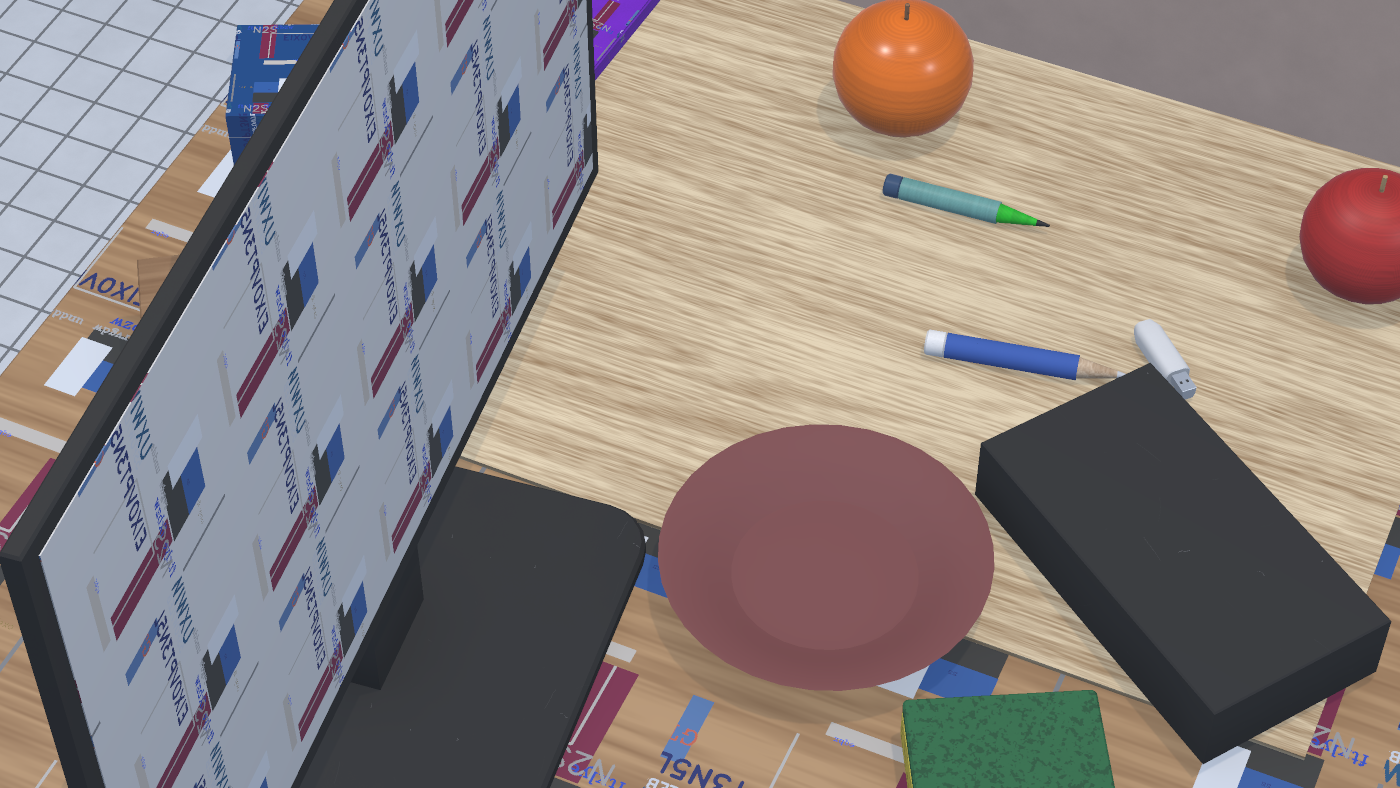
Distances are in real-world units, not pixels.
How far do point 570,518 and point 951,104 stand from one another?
32.9 centimetres

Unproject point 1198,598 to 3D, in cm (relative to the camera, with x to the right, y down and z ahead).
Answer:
(22.9, 9.4, 131.5)

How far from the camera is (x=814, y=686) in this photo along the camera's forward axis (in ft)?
4.29

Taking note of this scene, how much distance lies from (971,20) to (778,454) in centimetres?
66.6

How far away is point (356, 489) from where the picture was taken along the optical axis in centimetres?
118.6

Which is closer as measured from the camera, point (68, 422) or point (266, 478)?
point (266, 478)

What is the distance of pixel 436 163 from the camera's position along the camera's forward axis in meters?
1.19

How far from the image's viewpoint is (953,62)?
60.21 inches

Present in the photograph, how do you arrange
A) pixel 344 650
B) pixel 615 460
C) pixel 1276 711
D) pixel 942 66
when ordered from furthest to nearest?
pixel 942 66 → pixel 615 460 → pixel 1276 711 → pixel 344 650

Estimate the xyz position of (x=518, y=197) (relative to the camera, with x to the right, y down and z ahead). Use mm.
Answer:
(-84, -90, 1317)

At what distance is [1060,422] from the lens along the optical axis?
1.39 meters

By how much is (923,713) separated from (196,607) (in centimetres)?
38.9

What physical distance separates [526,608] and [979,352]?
0.28 meters

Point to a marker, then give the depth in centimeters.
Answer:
(1014, 356), 145.2 centimeters

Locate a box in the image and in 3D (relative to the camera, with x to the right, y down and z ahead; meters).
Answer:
[1180, 561], at (0.223, 0.078, 1.329)

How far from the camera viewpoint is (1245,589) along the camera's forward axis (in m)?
1.32

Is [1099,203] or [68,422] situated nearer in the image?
[68,422]

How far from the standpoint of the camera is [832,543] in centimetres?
138.3

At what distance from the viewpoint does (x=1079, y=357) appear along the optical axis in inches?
57.10
